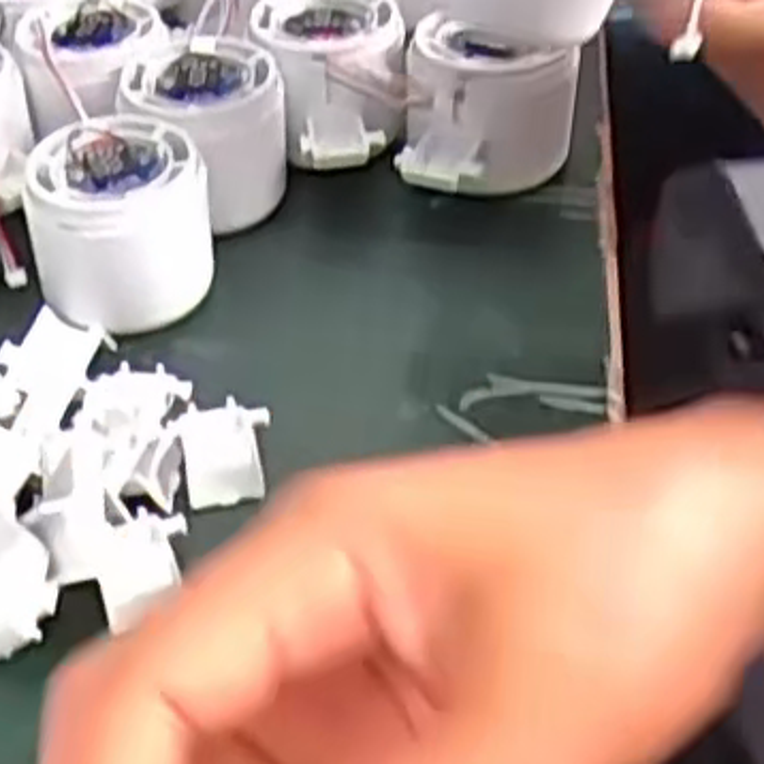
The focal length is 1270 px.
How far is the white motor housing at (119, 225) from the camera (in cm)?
41.8
